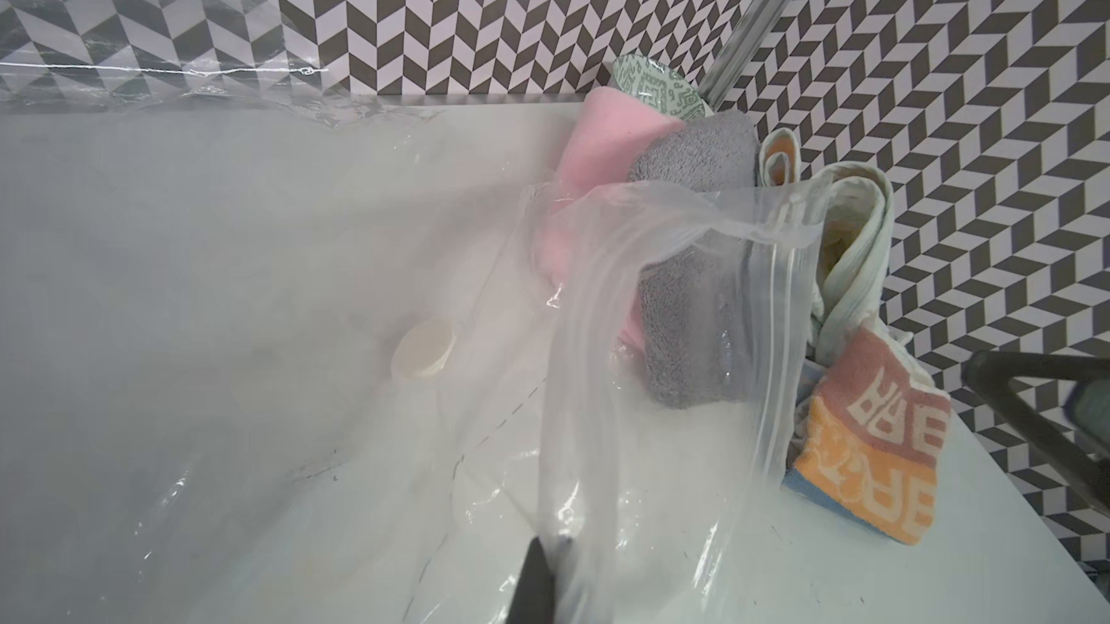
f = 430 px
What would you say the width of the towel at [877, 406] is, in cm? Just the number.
10
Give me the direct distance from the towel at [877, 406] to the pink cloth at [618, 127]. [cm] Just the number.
29
